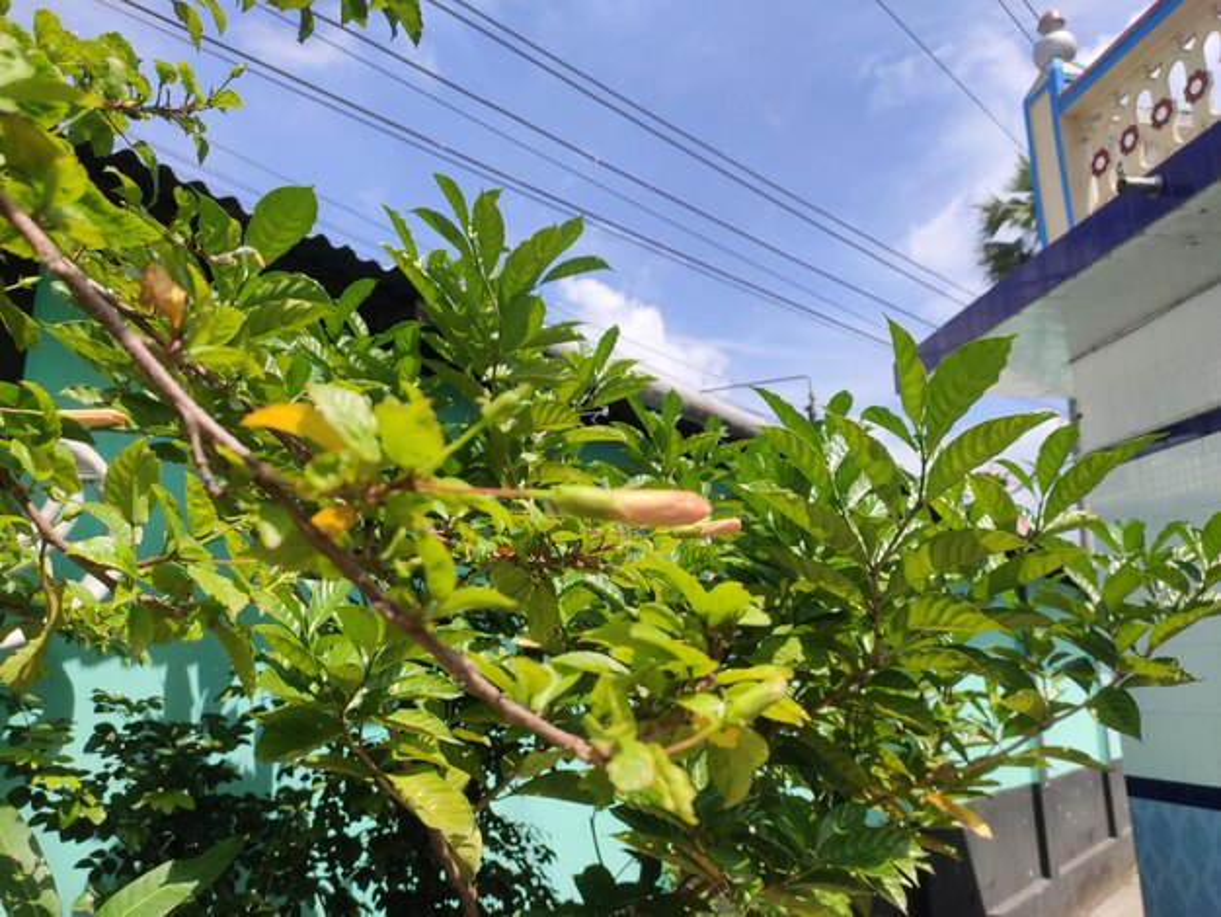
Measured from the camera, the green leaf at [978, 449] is 72.6 cm away.
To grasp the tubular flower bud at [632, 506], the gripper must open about 1.2 cm.
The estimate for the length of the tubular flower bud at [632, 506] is 6.0 cm.
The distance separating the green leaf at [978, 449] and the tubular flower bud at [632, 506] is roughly 35.5 cm.
